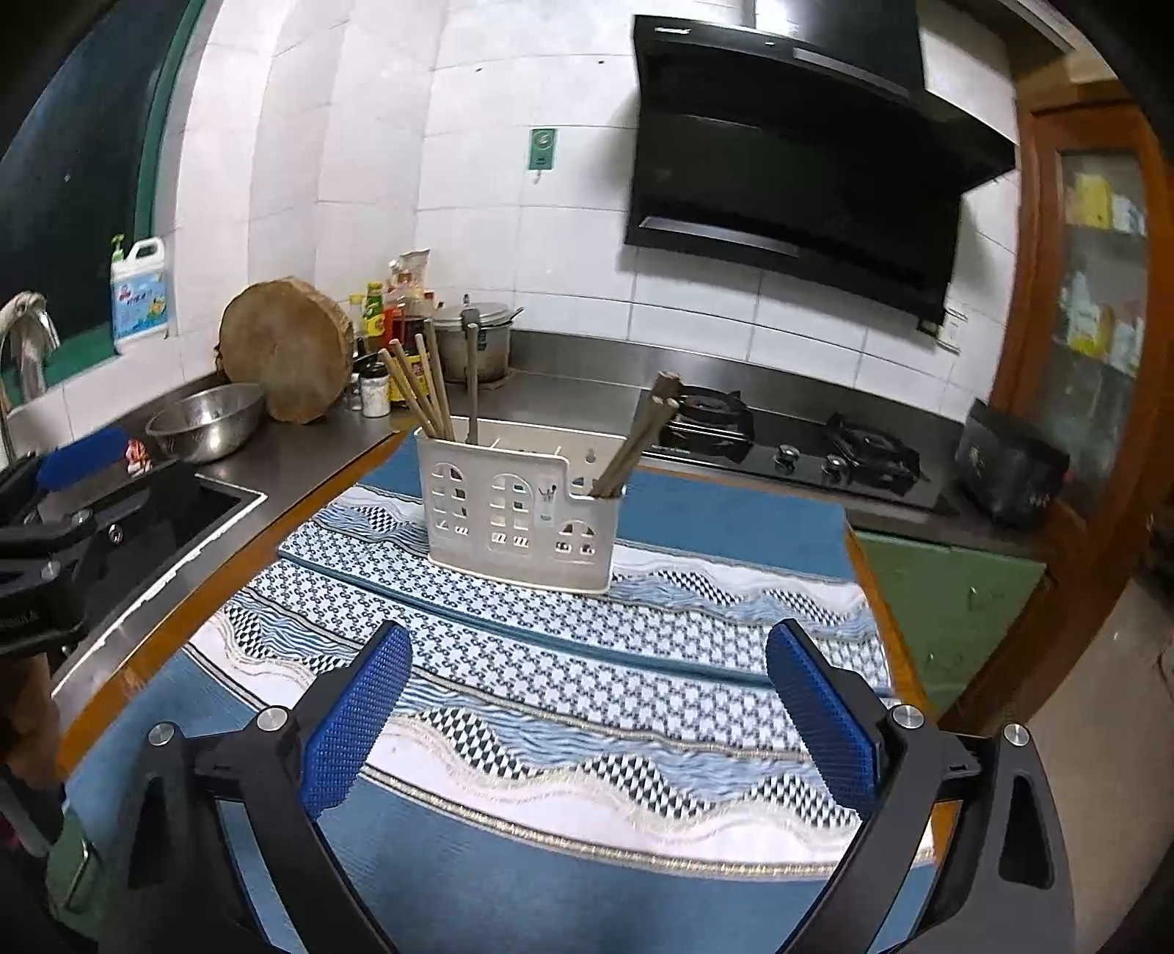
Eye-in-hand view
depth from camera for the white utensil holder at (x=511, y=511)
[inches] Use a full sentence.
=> In this image, the depth of the white utensil holder at (x=511, y=511) is roughly 15.7 inches.
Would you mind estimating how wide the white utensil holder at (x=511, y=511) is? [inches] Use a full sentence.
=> For the white utensil holder at (x=511, y=511), the width is 7.3 inches.
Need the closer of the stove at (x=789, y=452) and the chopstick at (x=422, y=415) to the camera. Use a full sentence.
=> In this photo, of the stove at (x=789, y=452) and the chopstick at (x=422, y=415), the one closer to the camera is the chopstick.
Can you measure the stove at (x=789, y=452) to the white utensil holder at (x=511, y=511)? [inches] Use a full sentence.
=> Taking depth into account, the stove at (x=789, y=452) and the white utensil holder at (x=511, y=511) are 24.8 inches apart.
